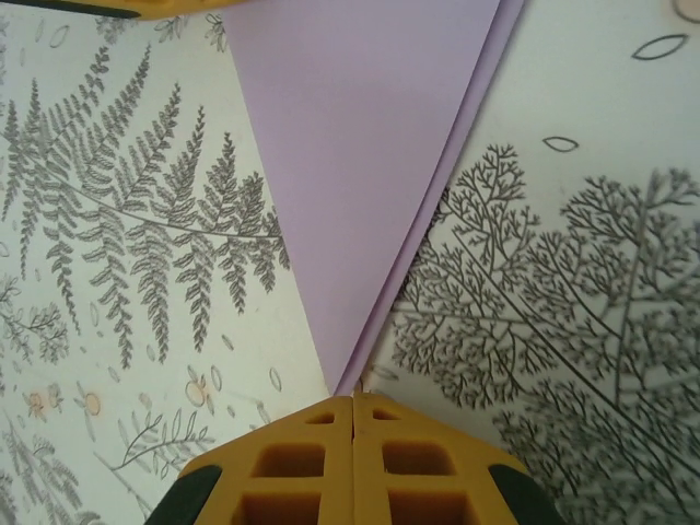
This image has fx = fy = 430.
From the lens, the spot at (x=349, y=378) is about 3.9 inches away.
The spot at (x=15, y=130) appears at a camera distance of 6.7 inches.
Out of the spot at (x=683, y=427) and the spot at (x=222, y=327), the one further from the camera is the spot at (x=222, y=327).
The depth of the spot at (x=167, y=206) is 5.1 inches.
From the lens, the spot at (x=209, y=171) is about 4.7 inches away.
The spot at (x=288, y=371) sits 4.3 inches from the camera.
Between the spot at (x=15, y=130) and the spot at (x=167, y=206), the distance is 3.8 inches.
